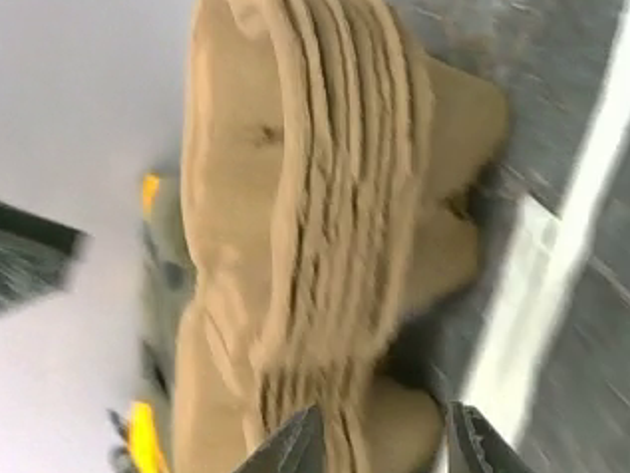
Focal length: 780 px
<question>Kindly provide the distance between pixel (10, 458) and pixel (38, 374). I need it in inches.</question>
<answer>Around 4.0 in.</answer>
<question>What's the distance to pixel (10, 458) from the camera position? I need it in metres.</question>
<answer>0.651 m or so.</answer>
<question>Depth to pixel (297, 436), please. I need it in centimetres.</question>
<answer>12.2 cm from the camera.</answer>
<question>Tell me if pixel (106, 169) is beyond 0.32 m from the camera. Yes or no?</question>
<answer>yes</answer>
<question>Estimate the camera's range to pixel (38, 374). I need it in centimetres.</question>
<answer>It's about 60.2 cm away.</answer>
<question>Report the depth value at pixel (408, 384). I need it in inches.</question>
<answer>11.1 in or so.</answer>
